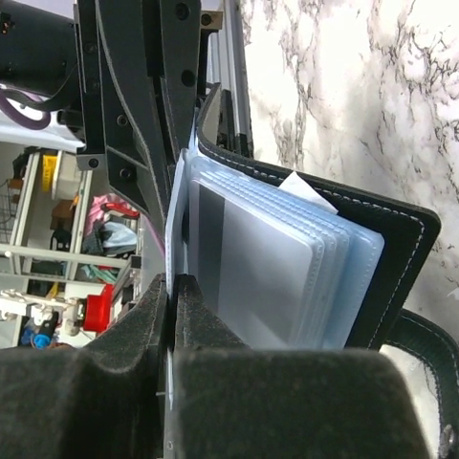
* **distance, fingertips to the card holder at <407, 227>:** 82mm
